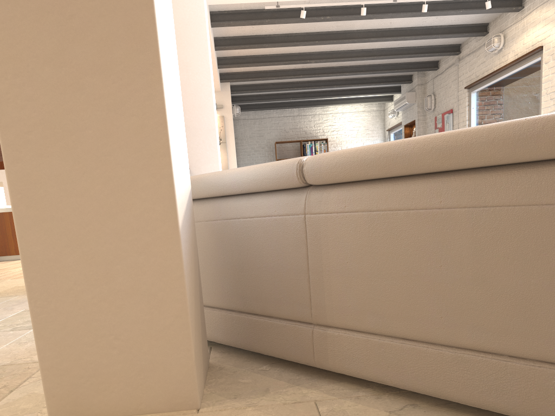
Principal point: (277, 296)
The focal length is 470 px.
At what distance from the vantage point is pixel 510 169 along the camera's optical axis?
1060 mm

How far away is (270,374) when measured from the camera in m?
1.69

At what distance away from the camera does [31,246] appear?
131 centimetres

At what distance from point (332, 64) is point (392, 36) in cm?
171

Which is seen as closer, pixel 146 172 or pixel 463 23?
pixel 146 172

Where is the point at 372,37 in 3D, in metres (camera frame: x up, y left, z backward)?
(3.83, -1.41, -6.98)

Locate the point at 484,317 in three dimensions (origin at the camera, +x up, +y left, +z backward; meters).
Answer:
(-0.05, -0.50, -1.14)

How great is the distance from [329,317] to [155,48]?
0.90 meters

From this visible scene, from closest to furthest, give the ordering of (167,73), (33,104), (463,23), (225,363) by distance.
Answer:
1. (33,104)
2. (167,73)
3. (225,363)
4. (463,23)

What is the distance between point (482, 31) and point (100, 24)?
759 centimetres

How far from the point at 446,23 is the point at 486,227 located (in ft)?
23.8

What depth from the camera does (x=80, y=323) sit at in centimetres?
136

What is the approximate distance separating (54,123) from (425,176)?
3.24ft

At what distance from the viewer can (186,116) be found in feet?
15.7

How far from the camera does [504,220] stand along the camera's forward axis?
1065 mm

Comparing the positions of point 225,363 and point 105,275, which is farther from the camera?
point 225,363

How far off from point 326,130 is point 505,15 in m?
5.91

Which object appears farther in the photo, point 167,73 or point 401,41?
point 401,41

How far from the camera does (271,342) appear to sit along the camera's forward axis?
5.65 feet

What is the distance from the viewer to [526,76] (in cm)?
642

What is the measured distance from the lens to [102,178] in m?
1.29

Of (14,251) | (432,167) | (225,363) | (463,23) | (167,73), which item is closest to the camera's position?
(432,167)

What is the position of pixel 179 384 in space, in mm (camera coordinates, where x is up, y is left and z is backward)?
(-266, 293, -1415)
